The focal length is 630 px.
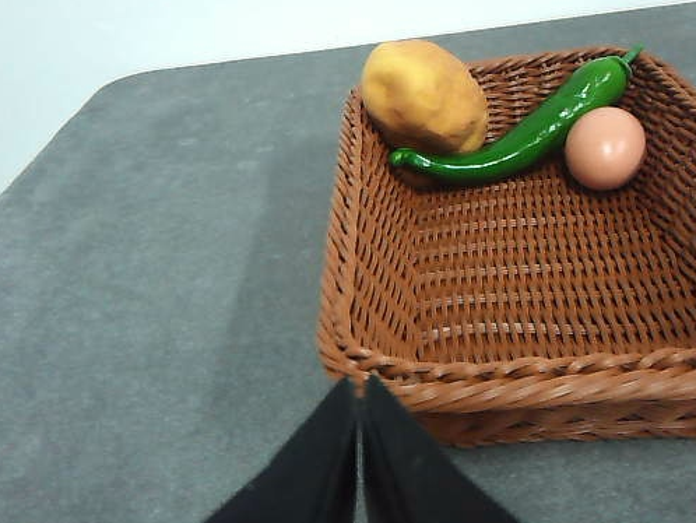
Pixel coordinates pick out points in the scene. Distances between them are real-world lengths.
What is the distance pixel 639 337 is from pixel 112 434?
0.758 feet

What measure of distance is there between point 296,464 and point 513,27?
2.241ft

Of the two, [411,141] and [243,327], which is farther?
[411,141]

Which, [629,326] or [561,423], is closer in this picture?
[561,423]

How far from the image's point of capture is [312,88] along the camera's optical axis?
611 mm

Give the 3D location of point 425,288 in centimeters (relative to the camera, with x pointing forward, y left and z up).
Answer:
(31.7, -3.9, -1.4)

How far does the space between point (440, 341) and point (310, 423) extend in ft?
0.621

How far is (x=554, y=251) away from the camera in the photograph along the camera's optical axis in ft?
1.076

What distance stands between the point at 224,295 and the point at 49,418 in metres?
0.103

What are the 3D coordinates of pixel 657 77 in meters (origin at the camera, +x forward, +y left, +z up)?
(0.367, -0.181, 0.108)

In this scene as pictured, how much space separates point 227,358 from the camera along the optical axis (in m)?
0.310

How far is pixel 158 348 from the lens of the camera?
0.322 meters

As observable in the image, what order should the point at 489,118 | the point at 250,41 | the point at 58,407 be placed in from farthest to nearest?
the point at 250,41 > the point at 489,118 > the point at 58,407

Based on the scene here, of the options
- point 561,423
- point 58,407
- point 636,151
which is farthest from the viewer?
point 636,151

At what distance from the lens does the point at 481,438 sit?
23.9cm

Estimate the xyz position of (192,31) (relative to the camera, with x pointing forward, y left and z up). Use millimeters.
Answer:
(689, 169, 250)

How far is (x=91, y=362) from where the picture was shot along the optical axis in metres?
0.321

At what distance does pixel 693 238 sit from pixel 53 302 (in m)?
0.341

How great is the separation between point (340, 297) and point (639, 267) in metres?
0.164

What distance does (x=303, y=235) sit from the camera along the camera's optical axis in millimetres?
391

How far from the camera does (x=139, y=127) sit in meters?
0.585

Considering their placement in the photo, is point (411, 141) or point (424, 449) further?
point (411, 141)

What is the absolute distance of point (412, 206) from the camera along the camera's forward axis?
374 millimetres
